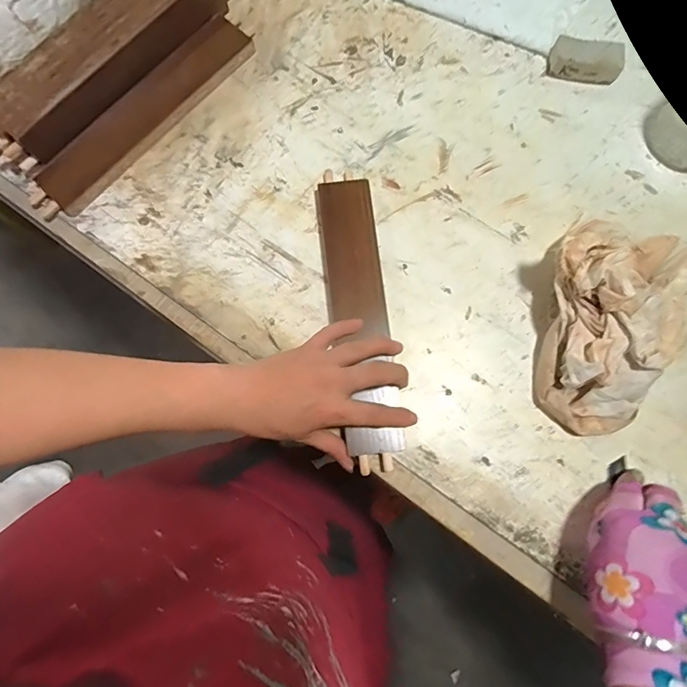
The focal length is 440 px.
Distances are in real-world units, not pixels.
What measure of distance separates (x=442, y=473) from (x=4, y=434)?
0.321 meters

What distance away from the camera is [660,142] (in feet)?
1.453

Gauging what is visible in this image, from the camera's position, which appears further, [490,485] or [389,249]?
[389,249]

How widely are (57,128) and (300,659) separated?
0.486 metres

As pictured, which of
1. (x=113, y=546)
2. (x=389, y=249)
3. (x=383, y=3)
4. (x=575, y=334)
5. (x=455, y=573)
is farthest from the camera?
(x=455, y=573)

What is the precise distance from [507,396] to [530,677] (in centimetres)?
113.3

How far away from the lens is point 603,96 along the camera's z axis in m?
0.465

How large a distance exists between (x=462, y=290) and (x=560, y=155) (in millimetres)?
181

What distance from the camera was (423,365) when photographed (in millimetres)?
404

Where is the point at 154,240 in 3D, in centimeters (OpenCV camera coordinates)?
(-18.5, -10.1, 42.9)

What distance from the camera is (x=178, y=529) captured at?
234 mm

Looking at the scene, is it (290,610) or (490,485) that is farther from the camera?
(490,485)

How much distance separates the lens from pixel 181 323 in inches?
16.49

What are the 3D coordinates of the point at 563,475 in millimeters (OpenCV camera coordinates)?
(194, 117, 387)

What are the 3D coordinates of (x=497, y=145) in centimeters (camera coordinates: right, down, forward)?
(15.8, -20.2, 44.9)

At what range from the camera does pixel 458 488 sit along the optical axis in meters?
0.383

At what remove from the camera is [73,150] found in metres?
0.427

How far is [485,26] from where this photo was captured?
47.3 cm

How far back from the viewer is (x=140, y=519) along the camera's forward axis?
0.729 feet

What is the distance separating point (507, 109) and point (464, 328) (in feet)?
0.795

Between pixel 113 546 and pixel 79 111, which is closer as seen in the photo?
pixel 113 546

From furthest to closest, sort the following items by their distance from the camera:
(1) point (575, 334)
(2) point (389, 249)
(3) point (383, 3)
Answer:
(3) point (383, 3) > (2) point (389, 249) > (1) point (575, 334)

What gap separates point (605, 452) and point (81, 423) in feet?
1.383
